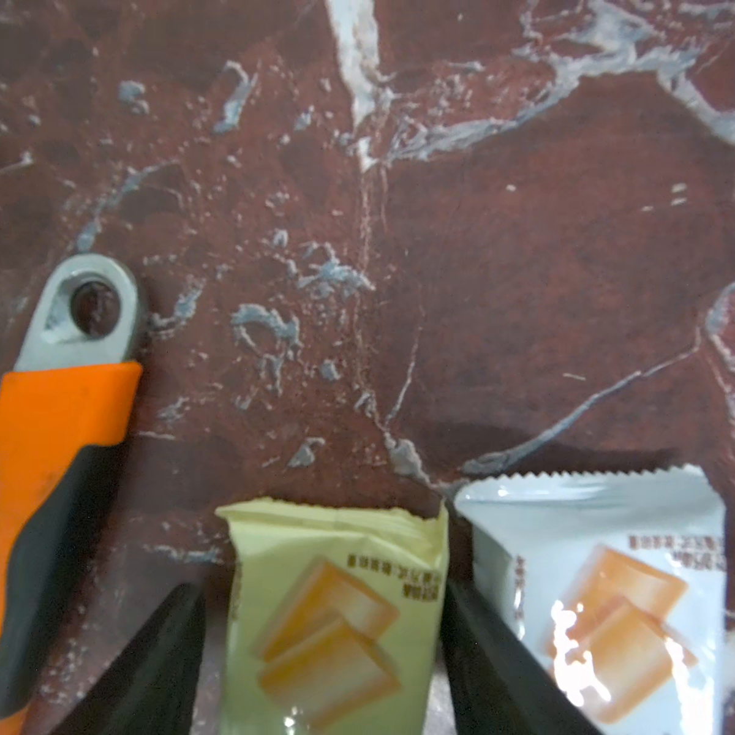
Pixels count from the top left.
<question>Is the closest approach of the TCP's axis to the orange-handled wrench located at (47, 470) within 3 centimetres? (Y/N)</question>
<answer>N</answer>
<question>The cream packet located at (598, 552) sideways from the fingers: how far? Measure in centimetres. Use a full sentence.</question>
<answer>The left/right gap between the gripper fingers and the cream packet located at (598, 552) measures 5.6 centimetres right.</answer>
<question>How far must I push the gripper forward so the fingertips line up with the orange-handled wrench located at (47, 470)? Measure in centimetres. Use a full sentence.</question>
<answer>Counting only the direction the gripper points, the orange-handled wrench located at (47, 470) is ahead of the jaw tips by 0.8 centimetres.</answer>
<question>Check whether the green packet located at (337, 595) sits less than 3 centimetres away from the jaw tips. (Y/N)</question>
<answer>Y</answer>
